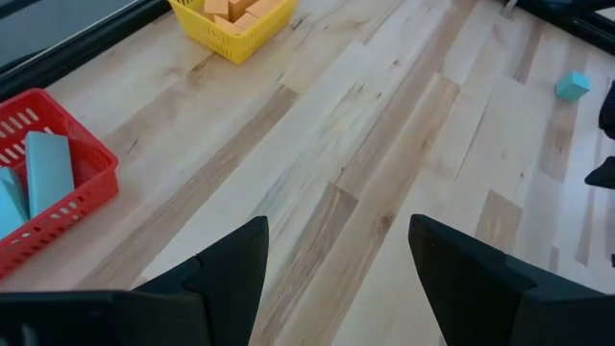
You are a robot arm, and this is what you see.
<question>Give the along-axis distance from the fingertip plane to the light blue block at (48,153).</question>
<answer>17 centimetres ahead.</answer>
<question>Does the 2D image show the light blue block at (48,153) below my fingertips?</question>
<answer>No.</answer>
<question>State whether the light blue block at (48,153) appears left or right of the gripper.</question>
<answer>Should be left.</answer>
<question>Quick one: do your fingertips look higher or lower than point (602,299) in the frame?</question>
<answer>The fingertips are higher in the frame.</answer>
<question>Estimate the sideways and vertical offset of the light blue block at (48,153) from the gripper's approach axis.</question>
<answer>Go 25 centimetres to the left and 2 centimetres down.</answer>
